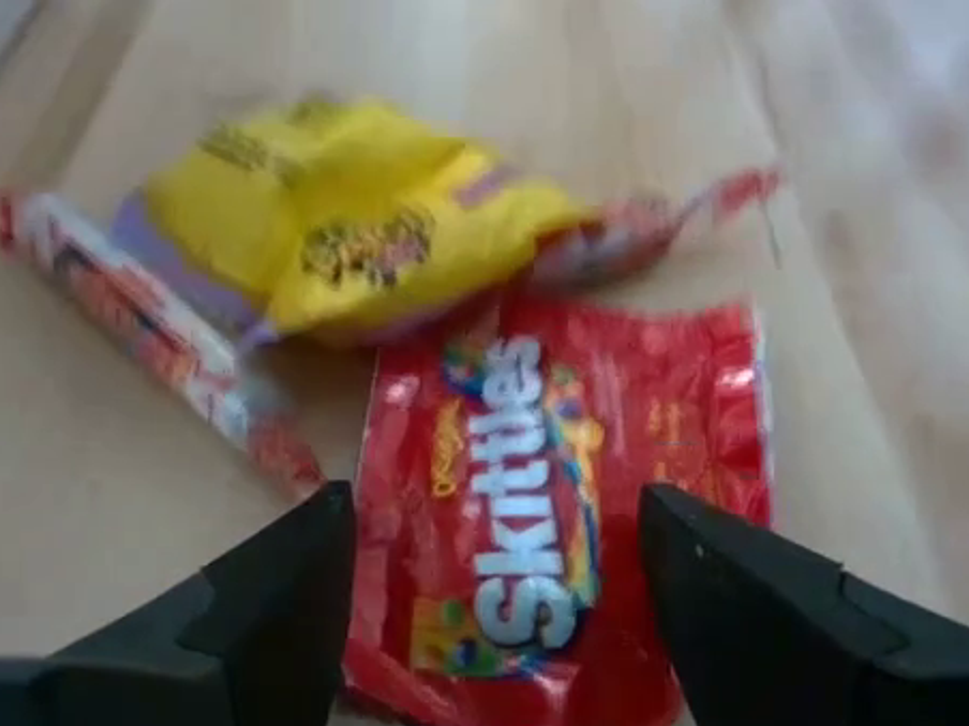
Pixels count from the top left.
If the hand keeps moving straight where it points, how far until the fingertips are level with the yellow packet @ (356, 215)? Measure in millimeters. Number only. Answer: 28
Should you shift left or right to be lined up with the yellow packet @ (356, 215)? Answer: left
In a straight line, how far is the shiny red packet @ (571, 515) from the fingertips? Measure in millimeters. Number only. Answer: 11
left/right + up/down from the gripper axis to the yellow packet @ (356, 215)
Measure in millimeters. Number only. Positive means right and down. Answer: [-24, -43]
